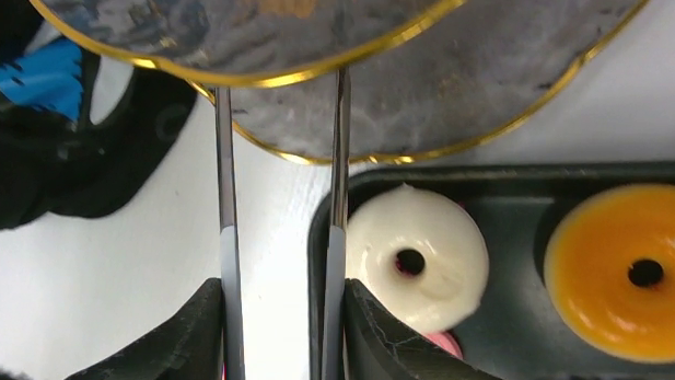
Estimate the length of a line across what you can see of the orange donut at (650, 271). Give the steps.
Actual size ≈ 6.9 cm
Edge pixels: (649, 184), (649, 361)
Size in the image = 361 − 184 = 177 px
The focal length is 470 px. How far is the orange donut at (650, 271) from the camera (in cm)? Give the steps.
Distance from the camera = focal length × actual size / size in the image = 470 × 6.9 / 177 = 18.3 cm
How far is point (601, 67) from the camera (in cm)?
20.4
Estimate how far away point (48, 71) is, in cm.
21.8
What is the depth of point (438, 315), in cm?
21.3
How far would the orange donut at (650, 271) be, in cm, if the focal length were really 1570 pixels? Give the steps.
Distance from the camera = focal length × actual size / size in the image = 1570 × 6.9 / 177 = 61.2 cm
